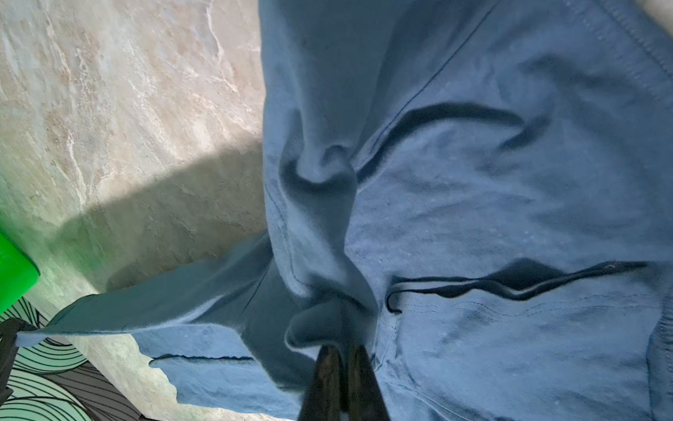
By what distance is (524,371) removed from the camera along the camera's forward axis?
0.19 metres

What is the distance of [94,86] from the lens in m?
0.22

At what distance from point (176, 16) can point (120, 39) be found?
0.06 meters

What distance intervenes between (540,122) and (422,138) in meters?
0.05

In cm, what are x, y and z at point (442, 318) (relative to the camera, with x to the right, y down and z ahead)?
(7.7, 7.3, 19.4)

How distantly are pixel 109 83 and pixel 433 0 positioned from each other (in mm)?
241

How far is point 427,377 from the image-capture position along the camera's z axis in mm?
228

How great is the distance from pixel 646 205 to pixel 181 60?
0.28m

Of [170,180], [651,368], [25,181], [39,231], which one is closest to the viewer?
[651,368]

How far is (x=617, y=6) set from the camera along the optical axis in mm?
101

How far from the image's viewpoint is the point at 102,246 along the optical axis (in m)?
0.33

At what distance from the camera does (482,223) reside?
0.16m

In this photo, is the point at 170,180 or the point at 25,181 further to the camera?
the point at 25,181

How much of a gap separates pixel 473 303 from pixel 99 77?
32.1 cm

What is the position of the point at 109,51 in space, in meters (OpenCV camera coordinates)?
(-0.167, -0.109, 0.196)

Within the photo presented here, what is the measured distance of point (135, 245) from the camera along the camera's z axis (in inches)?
12.10

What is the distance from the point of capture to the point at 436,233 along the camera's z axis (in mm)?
168

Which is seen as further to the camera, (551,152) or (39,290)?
(39,290)

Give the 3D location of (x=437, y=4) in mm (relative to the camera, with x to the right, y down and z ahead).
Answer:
(43, -82, 113)

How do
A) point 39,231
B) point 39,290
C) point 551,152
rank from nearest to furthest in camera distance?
1. point 551,152
2. point 39,231
3. point 39,290

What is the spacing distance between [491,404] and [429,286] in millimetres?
118

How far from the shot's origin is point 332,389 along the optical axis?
2.95 inches

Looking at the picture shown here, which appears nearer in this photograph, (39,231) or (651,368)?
(651,368)
